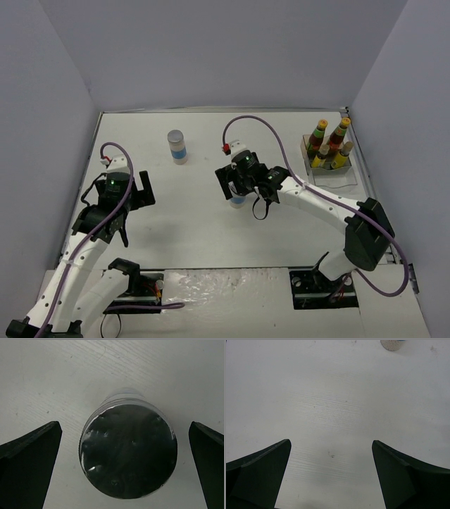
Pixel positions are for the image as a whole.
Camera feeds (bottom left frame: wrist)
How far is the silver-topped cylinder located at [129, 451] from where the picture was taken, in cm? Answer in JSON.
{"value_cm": 11.9}

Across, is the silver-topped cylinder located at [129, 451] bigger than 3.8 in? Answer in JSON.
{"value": false}

